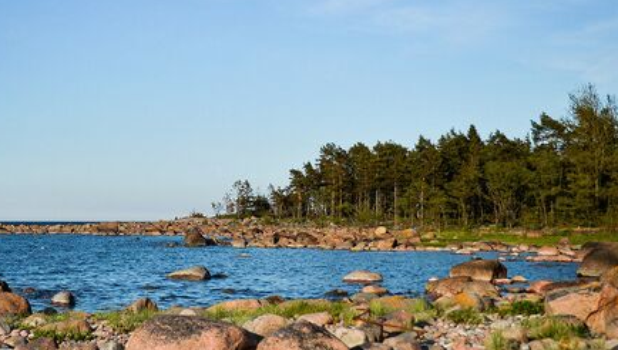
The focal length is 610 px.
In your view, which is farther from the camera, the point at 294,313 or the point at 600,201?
the point at 600,201

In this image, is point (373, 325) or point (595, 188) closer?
point (373, 325)

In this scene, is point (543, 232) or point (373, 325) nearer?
point (373, 325)

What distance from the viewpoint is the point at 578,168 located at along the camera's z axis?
80821 millimetres

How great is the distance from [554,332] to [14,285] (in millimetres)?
34221

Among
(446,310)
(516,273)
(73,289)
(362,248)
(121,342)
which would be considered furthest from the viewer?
(362,248)

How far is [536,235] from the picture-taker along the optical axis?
246 ft

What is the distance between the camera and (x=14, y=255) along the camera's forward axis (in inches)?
2591

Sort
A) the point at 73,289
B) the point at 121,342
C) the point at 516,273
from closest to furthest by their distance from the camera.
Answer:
the point at 121,342 → the point at 73,289 → the point at 516,273

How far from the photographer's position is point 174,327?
1349 cm

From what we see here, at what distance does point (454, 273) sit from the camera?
38130 millimetres

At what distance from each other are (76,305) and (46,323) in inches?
393

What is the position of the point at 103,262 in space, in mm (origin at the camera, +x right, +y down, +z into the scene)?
(-19205, 8183, 55182)

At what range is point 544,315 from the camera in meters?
17.8

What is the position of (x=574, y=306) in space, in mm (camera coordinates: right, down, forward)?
(7268, 3661, 17347)

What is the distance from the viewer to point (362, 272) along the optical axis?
39.5 metres

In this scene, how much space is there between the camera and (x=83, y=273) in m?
45.2

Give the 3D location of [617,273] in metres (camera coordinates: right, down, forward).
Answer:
(10.02, 3.28, 20.78)

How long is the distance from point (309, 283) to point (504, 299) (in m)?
15.7

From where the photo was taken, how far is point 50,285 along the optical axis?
38106 millimetres

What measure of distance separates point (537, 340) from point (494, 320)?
4216 millimetres

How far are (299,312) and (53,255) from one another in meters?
52.4

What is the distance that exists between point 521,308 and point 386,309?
4.37 m
